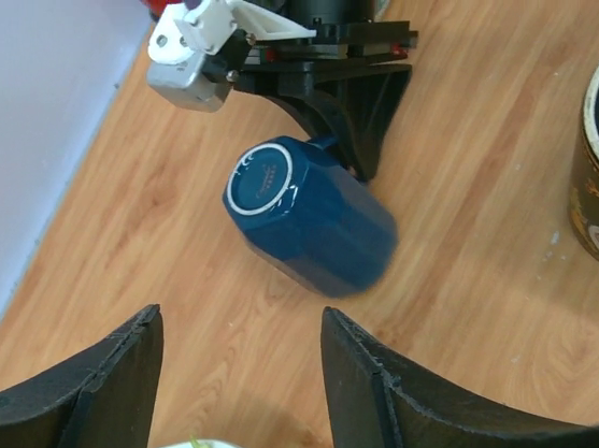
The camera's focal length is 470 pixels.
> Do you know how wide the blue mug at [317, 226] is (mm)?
About 74 mm
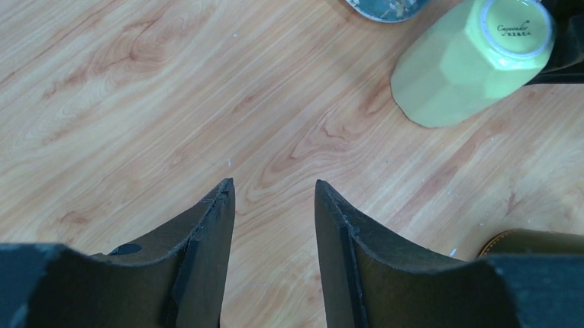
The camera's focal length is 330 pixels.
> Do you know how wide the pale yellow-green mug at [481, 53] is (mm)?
About 72 mm
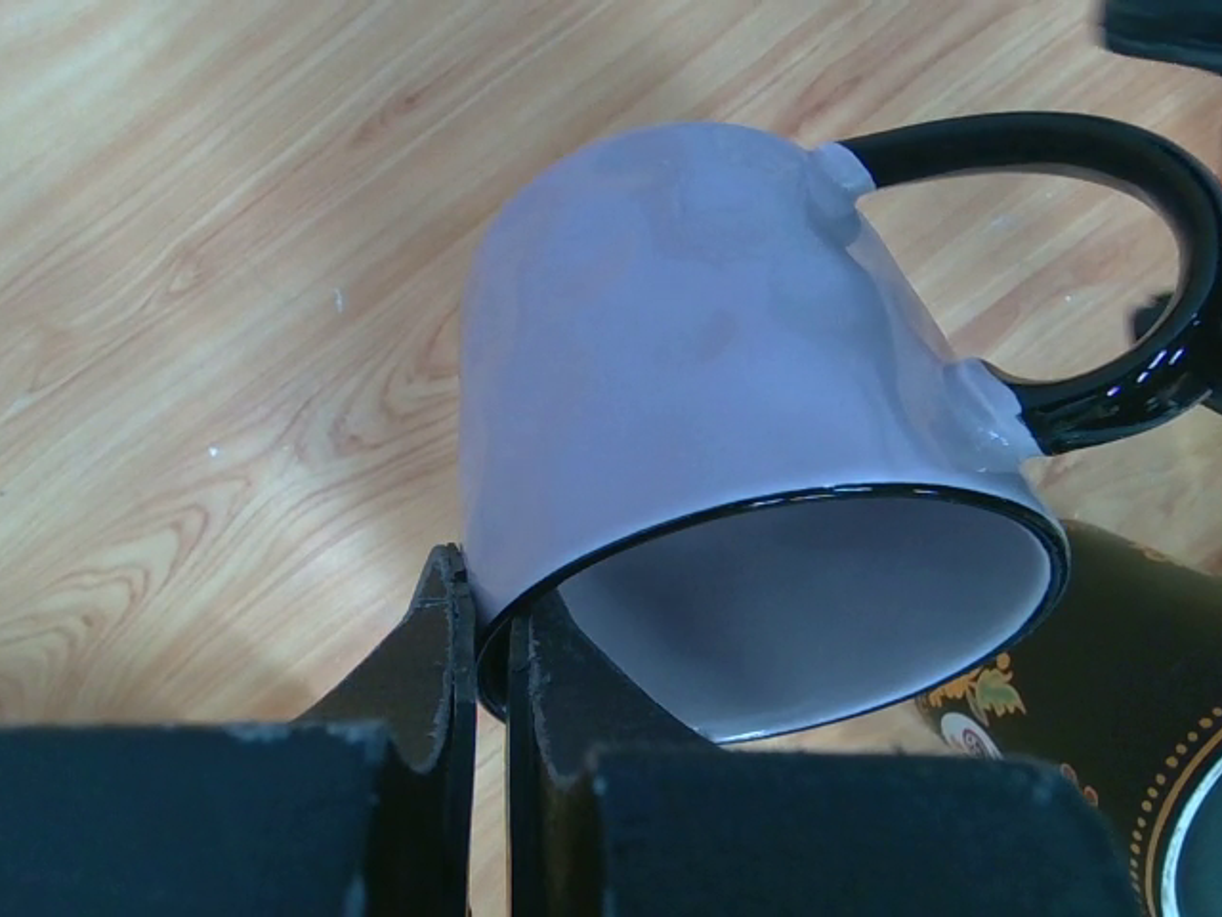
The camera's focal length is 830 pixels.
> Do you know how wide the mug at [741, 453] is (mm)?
About 93 mm
